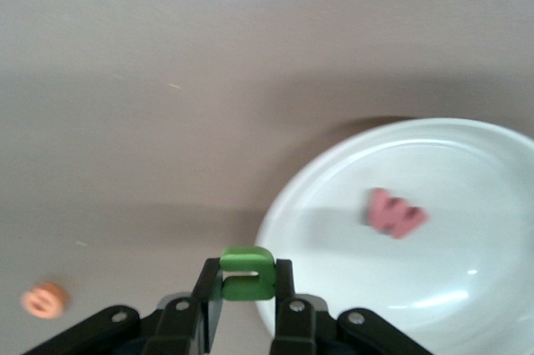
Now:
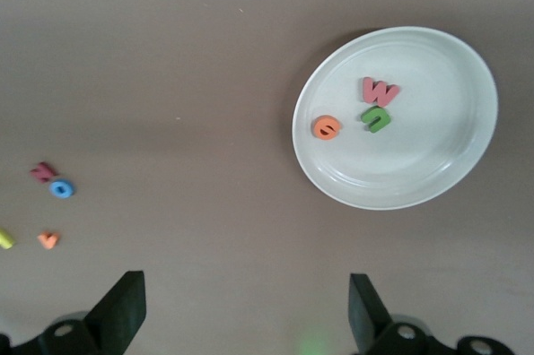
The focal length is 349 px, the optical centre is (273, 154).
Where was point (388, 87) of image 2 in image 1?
[409, 210]
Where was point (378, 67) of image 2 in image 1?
[398, 175]
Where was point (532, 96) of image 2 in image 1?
out of view
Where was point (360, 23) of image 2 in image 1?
[370, 108]
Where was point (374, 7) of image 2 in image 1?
[393, 85]
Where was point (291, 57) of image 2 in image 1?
[260, 153]
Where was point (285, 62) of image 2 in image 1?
[251, 159]
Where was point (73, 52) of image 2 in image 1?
out of view
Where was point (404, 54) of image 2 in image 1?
[439, 158]
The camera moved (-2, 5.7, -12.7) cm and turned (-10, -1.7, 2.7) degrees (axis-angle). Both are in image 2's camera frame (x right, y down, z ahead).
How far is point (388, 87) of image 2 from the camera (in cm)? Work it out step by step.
In image 1: (409, 210)
Lens distortion: small
Without the rotation = (409, 210) rotated by (10, 1.7, -2.7) degrees = (421, 142)
Parallax in y = 142 - 87 = 55 px
Pixels from centre = 142 - 154 = -12 px
Depth = (focal length * move down - pixels from centre * move ahead) / parallax = (349 * 5.7 - (-12) * (-12.7)) / 55 = (1989.3 - 152.4) / 55 = 1836.9 / 55 = 33.4 cm
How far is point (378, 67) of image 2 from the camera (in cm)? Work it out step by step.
In image 1: (398, 175)
Lens distortion: small
Without the rotation = (398, 175) rotated by (10, 1.7, -2.7) degrees = (410, 108)
Parallax in y = 108 - 67 = 41 px
Pixels from centre = 108 - 154 = -46 px
Depth = (focal length * move down - pixels from centre * move ahead) / parallax = (349 * 5.7 - (-46) * (-12.7)) / 41 = (1989.3 - 584.2) / 41 = 1405.1 / 41 = 34.3 cm
